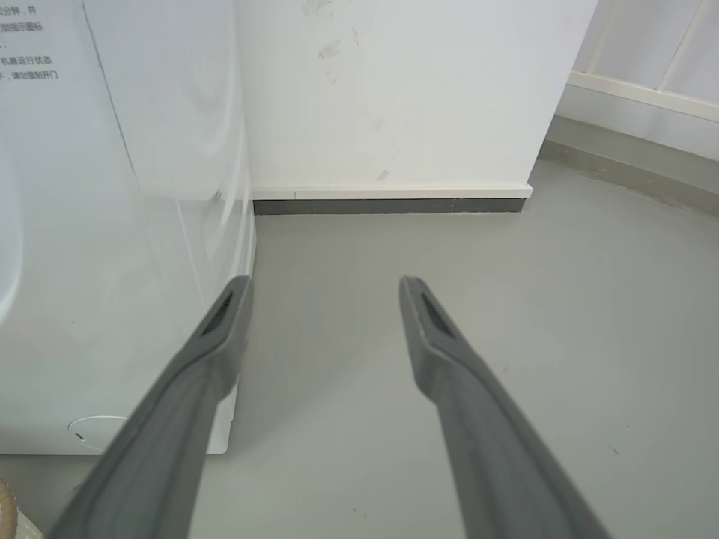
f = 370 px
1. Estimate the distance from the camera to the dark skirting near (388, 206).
94.8 cm
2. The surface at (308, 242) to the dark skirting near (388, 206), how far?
23.2 cm
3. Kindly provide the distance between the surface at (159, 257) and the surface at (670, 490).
69.3 cm
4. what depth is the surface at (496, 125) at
84.9 cm
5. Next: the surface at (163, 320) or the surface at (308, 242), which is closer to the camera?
the surface at (163, 320)
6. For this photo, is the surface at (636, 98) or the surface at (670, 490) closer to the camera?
the surface at (670, 490)
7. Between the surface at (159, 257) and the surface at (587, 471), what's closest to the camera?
the surface at (159, 257)
